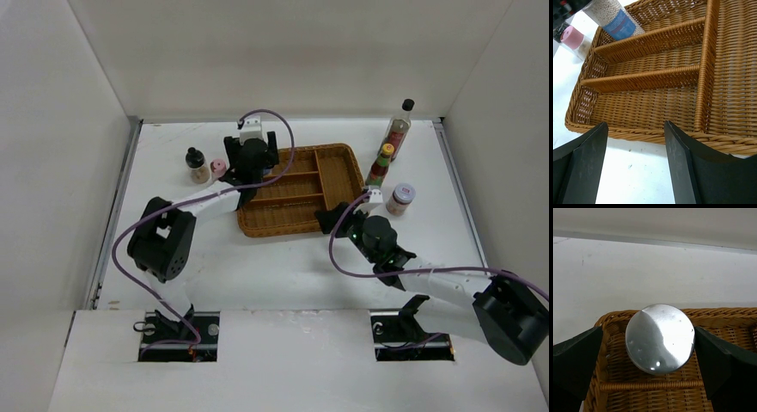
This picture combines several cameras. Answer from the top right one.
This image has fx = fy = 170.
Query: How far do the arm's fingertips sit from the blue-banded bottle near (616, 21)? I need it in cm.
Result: I'd put it at 24.3cm.
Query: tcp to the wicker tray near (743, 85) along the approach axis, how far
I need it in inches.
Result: Something like 3.2in.
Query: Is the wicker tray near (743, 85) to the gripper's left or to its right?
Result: Right, as far as I can tell.
